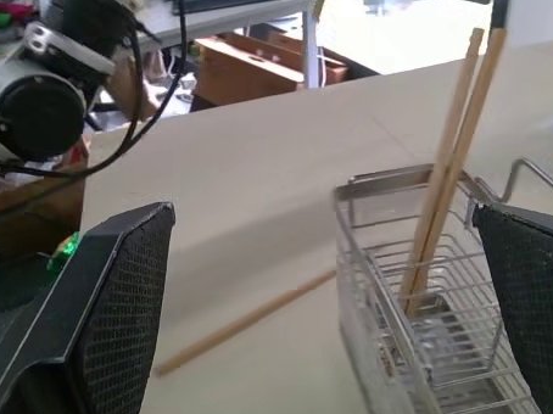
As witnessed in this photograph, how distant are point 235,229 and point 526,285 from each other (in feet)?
1.367

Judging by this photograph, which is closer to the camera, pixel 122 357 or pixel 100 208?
pixel 122 357

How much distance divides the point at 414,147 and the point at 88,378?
0.571 metres

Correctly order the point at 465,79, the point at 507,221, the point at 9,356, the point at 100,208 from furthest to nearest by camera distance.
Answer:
the point at 100,208
the point at 465,79
the point at 507,221
the point at 9,356

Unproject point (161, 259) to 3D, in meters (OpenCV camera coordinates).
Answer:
(-0.022, 0.010, 0.091)

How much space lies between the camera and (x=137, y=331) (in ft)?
0.245

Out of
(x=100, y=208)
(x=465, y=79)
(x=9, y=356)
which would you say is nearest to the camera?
(x=9, y=356)

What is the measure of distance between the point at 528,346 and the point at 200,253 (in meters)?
0.402

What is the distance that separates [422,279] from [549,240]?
9.27 inches

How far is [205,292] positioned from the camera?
428 millimetres

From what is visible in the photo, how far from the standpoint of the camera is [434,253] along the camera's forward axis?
0.301 m

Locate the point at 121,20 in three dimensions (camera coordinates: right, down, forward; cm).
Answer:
(-11.1, -13.4, 33.5)

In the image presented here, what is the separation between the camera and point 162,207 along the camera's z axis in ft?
0.315

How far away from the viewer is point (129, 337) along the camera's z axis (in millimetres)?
72

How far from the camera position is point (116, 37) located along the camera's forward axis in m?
0.340

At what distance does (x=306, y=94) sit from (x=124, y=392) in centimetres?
71.4

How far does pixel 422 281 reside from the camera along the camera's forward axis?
1.000 feet

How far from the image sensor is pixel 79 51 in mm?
328

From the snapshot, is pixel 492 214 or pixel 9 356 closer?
pixel 9 356

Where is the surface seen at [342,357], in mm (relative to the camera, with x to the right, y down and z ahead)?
(49, 112, 364)

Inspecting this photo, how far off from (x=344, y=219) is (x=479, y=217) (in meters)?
0.189

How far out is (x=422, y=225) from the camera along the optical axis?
0.974 feet
